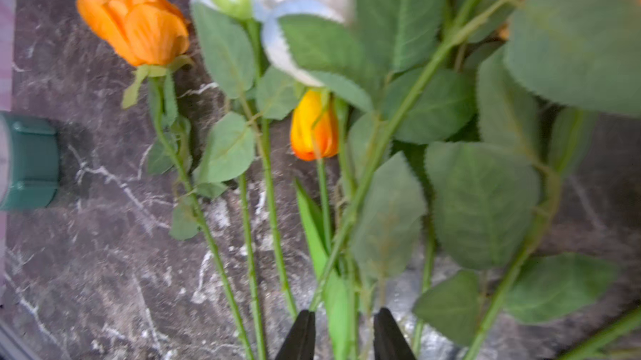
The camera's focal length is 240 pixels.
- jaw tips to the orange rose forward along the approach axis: 6.4 inches
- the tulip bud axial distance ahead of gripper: 3.2 inches
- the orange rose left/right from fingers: 6.5 inches to the left
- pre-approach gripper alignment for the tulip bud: 0.6 inches to the left and 2.1 inches up
